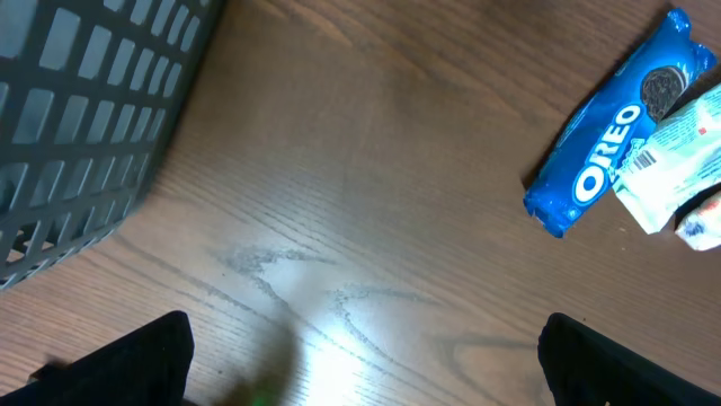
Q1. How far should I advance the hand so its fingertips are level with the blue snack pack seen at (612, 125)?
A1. About 8.7 inches.

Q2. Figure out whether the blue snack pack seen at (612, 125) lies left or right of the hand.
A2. Right.

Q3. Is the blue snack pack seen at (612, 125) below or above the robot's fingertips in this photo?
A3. Above.

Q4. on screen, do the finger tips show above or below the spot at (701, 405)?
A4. Above.

